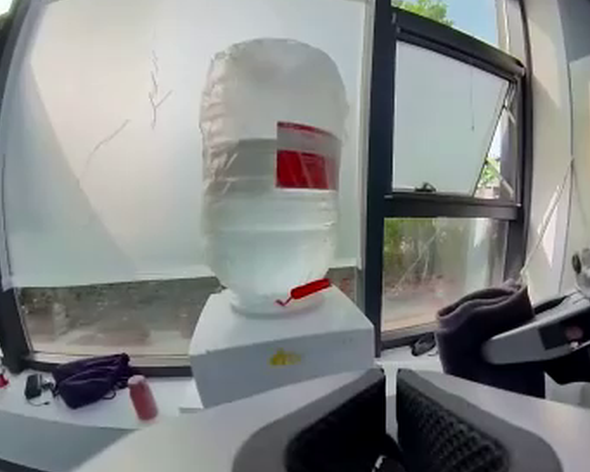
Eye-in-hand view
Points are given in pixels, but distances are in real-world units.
Operator: Length of the straight line joining pixel [305, 31] and pixel [371, 99]? Tell me briefly.
Robot: Around 41.2 centimeters.
Operator: From where this photo was taken, how far away is pixel [518, 350]? Tell me briefly.
Robot: 14.2 centimeters.
Operator: Can you tell how far pixel [326, 415] is from the camera? Tell me briefly.
Robot: Around 7.2 centimeters.
Operator: closer one? pixel [234, 118] / pixel [305, 31]
Answer in a sentence.
Robot: It's pixel [234, 118].
Operator: Any idea how far pixel [255, 334] is from pixel [187, 132]? Answer in a sentence.
Robot: My estimate is 86.1 centimeters.
Operator: At what distance from the camera does pixel [371, 99] appear? Tell me briefly.
Robot: Looks like 94.1 centimeters.
Operator: how far pixel [234, 118] from pixel [326, 415]
Tell me briefly.
Robot: Around 42.7 centimeters.
Operator: Looking at this photo, would you say pixel [255, 334] is nearer to the camera than pixel [187, 132]?
Robot: yes
